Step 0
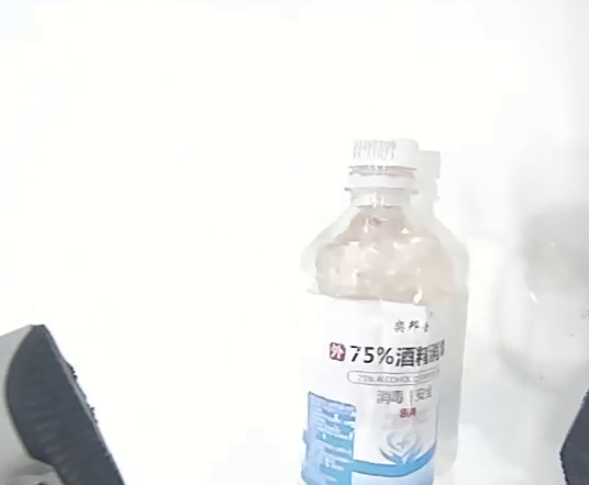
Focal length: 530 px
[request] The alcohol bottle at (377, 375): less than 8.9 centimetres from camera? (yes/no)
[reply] No.
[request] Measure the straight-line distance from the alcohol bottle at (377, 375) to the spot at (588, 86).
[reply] 15.3 centimetres.
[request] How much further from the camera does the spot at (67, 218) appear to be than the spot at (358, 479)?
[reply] 12.6 centimetres.
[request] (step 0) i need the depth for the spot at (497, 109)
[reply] 24.2 centimetres.
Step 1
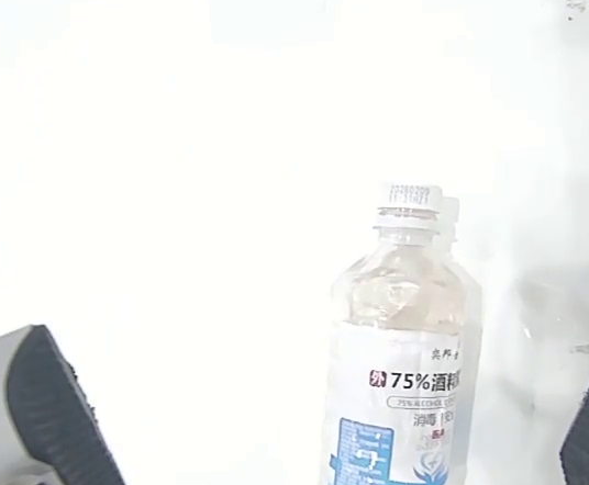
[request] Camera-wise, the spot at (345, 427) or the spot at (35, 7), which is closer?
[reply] The spot at (345, 427).
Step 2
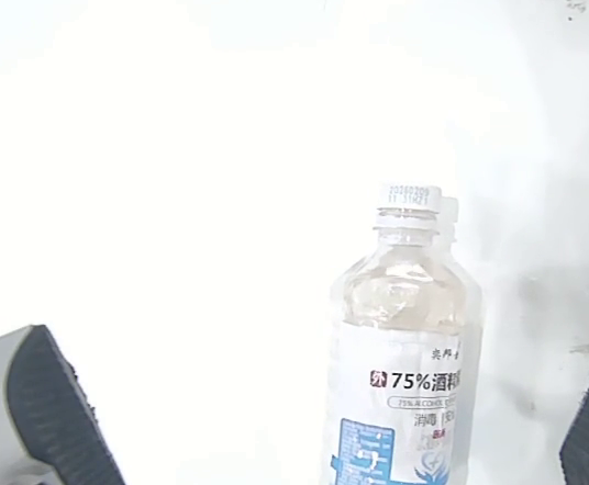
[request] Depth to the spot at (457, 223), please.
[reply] 27.2 centimetres.
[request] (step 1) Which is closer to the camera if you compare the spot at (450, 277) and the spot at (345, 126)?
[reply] The spot at (450, 277).
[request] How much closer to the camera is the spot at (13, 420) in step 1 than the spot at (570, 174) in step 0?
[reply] 14.9 centimetres.
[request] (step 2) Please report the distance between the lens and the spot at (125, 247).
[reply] 34.4 centimetres.
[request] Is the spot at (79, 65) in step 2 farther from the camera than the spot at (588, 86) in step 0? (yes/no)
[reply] Yes.
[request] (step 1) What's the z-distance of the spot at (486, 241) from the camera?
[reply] 26.6 centimetres.
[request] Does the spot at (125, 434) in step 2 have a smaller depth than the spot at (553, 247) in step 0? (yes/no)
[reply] No.
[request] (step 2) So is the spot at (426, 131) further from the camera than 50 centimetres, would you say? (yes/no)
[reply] No.
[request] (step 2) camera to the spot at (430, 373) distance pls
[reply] 22.0 centimetres.
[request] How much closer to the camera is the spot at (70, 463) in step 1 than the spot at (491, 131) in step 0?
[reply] 15.2 centimetres.
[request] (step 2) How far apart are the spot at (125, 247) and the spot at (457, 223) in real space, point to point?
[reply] 20.4 centimetres.
